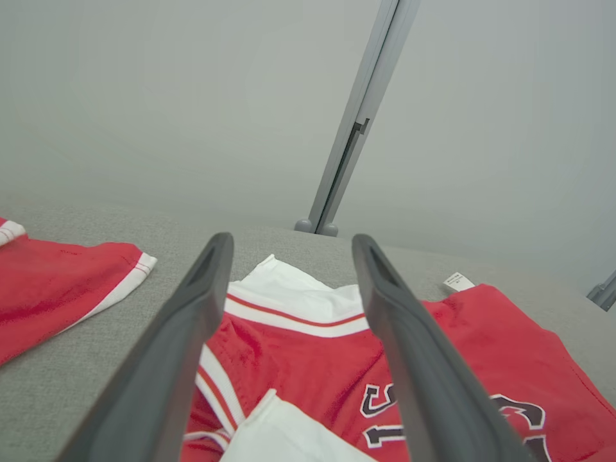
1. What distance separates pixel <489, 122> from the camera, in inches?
28
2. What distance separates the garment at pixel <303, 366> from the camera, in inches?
9
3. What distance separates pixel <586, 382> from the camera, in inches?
12
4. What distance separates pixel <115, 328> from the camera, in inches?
9
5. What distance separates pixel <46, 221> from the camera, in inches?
12
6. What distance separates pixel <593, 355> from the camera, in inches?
16
